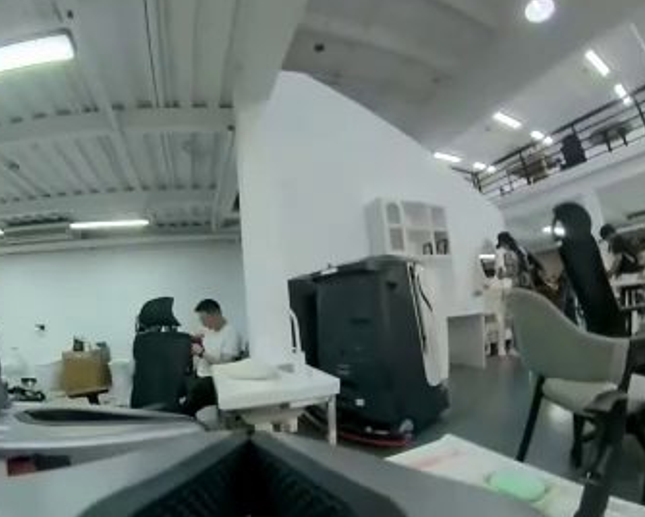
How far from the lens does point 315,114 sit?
318.4cm

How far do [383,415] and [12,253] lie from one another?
18.536ft

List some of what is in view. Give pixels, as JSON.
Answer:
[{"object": "faucet", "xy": [588, 494]}]

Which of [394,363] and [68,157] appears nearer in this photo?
[394,363]

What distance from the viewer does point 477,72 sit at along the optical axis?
19.077 feet

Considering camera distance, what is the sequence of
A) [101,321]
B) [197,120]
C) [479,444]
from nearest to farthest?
[479,444]
[197,120]
[101,321]

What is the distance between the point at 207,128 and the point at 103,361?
148.79 inches

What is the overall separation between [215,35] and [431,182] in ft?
9.846

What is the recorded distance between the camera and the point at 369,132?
350.7 cm

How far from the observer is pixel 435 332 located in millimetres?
1775

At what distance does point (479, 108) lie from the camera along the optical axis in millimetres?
6096

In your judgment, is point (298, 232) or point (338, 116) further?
point (338, 116)

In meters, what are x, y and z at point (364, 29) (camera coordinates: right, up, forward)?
(0.970, 4.386, 5.009)

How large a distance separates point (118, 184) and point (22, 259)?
241.8 cm

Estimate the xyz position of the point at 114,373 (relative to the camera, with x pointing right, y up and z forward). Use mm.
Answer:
(-3006, -1682, 3348)

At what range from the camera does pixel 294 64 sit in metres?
5.427

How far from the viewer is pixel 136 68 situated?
5.334 feet

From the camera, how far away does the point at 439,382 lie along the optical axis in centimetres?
170.4
